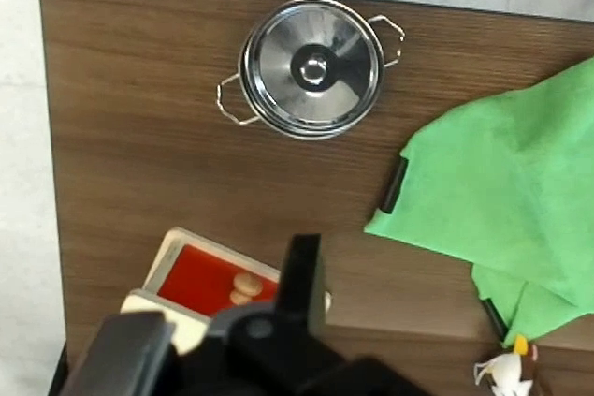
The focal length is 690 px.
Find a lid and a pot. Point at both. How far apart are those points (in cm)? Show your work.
Lid: at (336, 93), depth ≈ 47.5 cm
Pot: at (310, 133), depth ≈ 49.8 cm
Offset in the image plane ≈ 3.4 cm
Depth offset = 49.8 - 47.5 = 2.3 cm
Total distance = √(offset in the image plane² + depth offset²) = √(3.4² + 2.3²) = 4.1 cm
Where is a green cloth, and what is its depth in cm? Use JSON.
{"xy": [519, 190], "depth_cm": 51.0}
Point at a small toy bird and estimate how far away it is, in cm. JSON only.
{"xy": [507, 380], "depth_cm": 57.8}
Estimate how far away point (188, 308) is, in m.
0.48
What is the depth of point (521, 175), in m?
0.50
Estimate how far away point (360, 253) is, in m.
0.57
